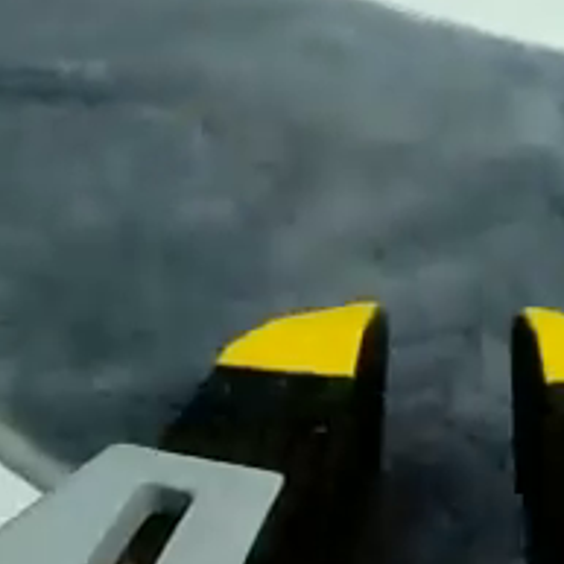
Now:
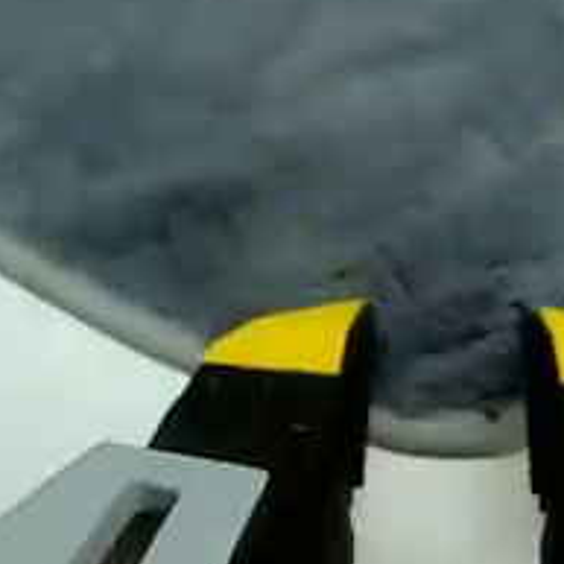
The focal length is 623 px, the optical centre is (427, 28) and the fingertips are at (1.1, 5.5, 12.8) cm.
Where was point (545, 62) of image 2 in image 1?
[550, 247]
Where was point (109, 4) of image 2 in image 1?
[95, 141]
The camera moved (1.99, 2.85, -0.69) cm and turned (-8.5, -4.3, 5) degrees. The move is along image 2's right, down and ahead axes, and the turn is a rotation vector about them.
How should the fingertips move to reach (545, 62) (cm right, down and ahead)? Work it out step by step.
In image 1: (550, 247)
Lens distortion: too large to triangulate
Depth: about 20.7 cm
Right of the camera = (x - centre x) * depth / focal length = (545 - 427) * 20.7 / 623 = 3.9 cm
Down from the camera = (y - centre y) * depth / focal length = (62 - 28) * 20.7 / 623 = 1.1 cm
From the fingertips = (right, down, depth) - fingertips = (3.9, 1.1, 20.7) - (1.1, 5.5, 12.8) = (2.8, -4.4, 7.9) cm
Between the fingers? no
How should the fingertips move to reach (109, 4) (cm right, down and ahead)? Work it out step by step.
In image 1: (95, 141)
Lens distortion: too large to triangulate
Depth: about 21.6 cm
Right of the camera: about -12.2 cm
Down from the camera: about -0.9 cm
From the fingertips = (right, down, depth) - fingertips = (-12.2, -0.9, 21.6) - (1.1, 5.5, 12.8) = (-13.3, -6.4, 8.8) cm
Between the fingers? no
